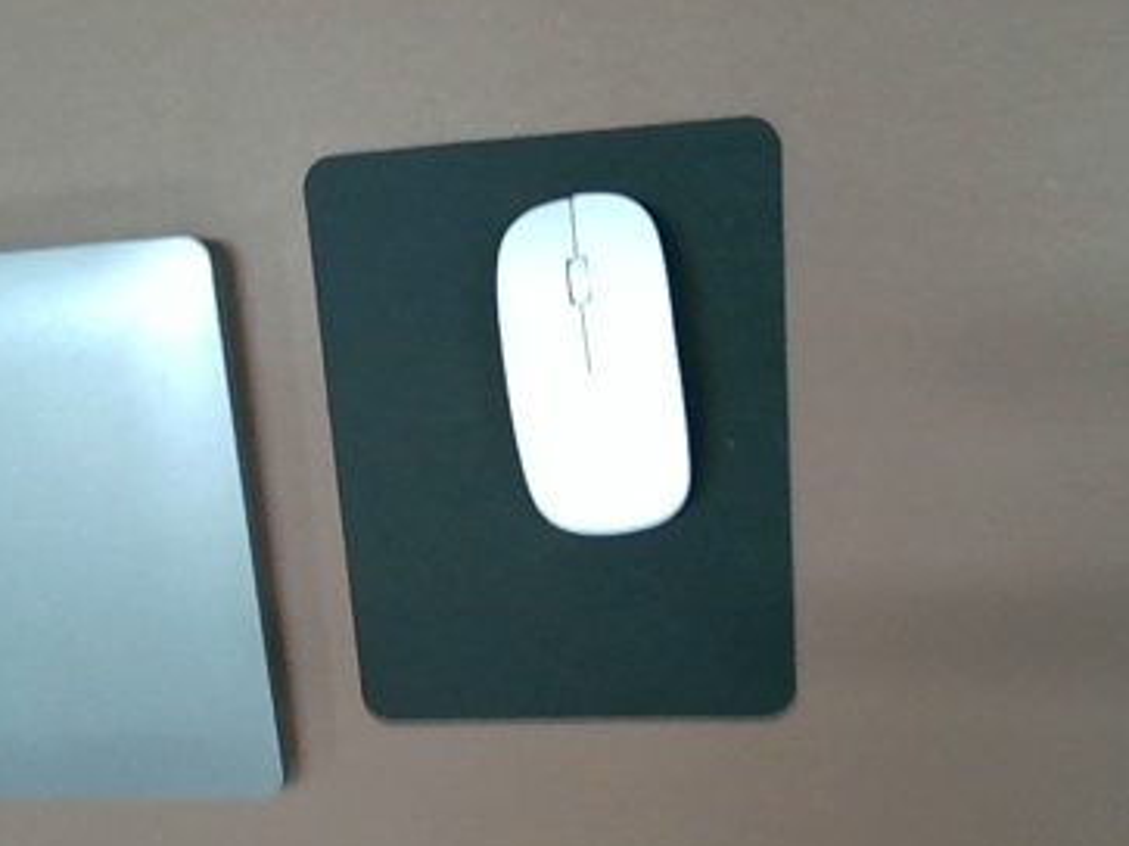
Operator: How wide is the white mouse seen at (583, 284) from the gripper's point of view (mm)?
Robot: 56 millimeters
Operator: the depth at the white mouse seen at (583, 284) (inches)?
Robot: 15.4 inches
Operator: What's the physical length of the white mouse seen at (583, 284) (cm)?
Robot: 11.2 centimeters
